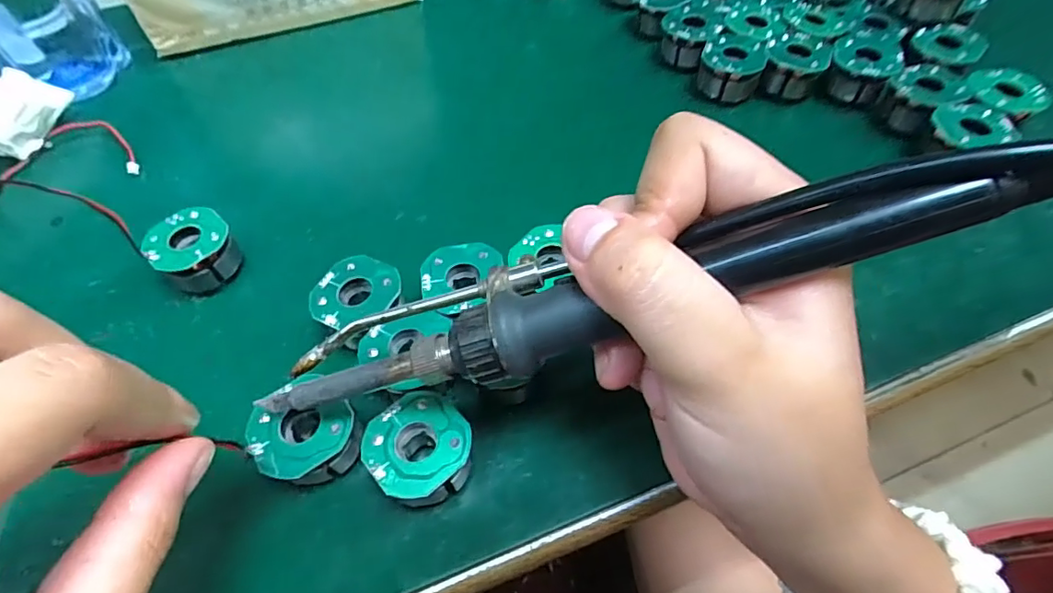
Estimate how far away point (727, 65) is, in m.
0.27
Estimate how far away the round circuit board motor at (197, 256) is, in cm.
22.4
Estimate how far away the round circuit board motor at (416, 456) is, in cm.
17.1
